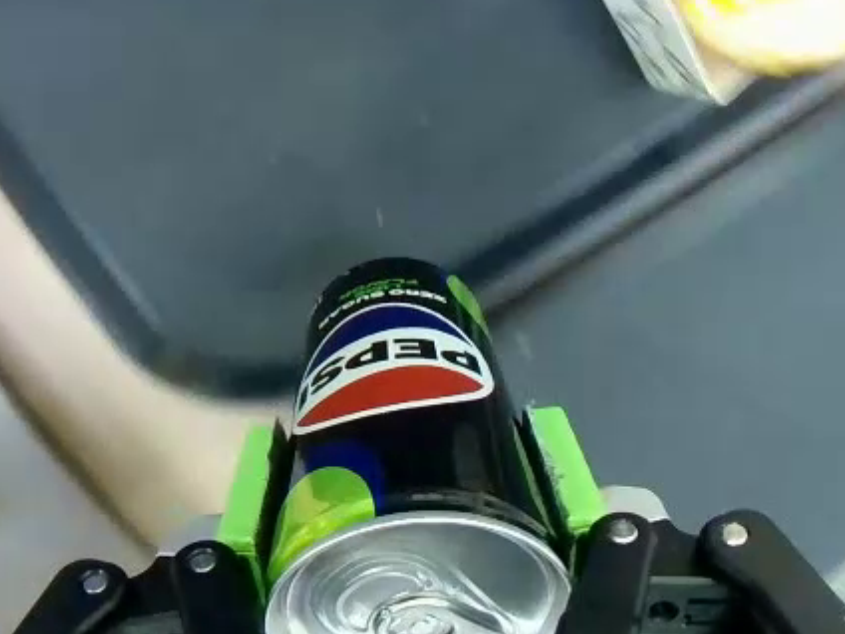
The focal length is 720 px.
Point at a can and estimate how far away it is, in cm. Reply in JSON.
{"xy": [419, 575], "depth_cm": 10.1}
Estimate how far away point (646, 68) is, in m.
0.228
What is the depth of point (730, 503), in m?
0.287
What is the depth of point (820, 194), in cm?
24.5
